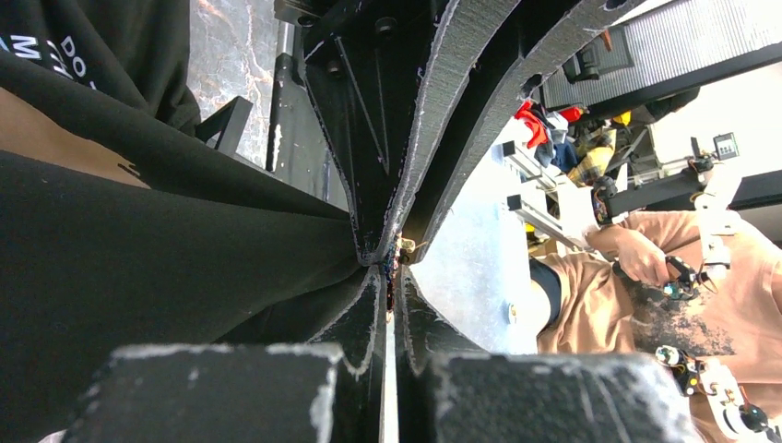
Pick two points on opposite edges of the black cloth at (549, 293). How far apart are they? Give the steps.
True span: about 15.4 cm
Edges: (540, 261), (557, 317)
Span in pixels = sqrt((557 - 540)^2 + (317 - 261)^2) = 59 px
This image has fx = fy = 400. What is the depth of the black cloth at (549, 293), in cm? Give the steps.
Depth = focal length * true span / span in pixels = 400 * 15.4 / 59 = 104.4 cm
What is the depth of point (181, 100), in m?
0.285
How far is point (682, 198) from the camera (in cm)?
80.6
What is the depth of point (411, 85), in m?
0.127
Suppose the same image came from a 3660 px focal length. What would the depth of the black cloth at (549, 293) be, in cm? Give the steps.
Depth = focal length * true span / span in pixels = 3660 * 15.4 / 59 = 955.3 cm
